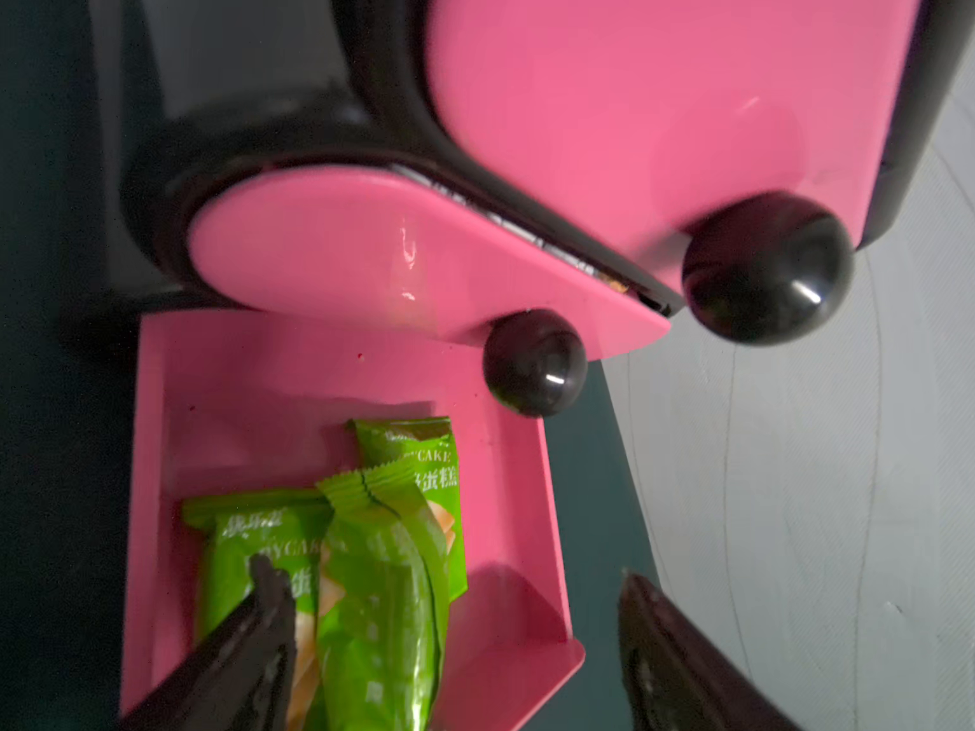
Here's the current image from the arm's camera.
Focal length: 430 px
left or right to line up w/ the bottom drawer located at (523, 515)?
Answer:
right
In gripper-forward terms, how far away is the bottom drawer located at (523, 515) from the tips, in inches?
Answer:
3.6
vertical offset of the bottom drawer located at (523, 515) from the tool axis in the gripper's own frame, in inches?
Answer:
2.9 down
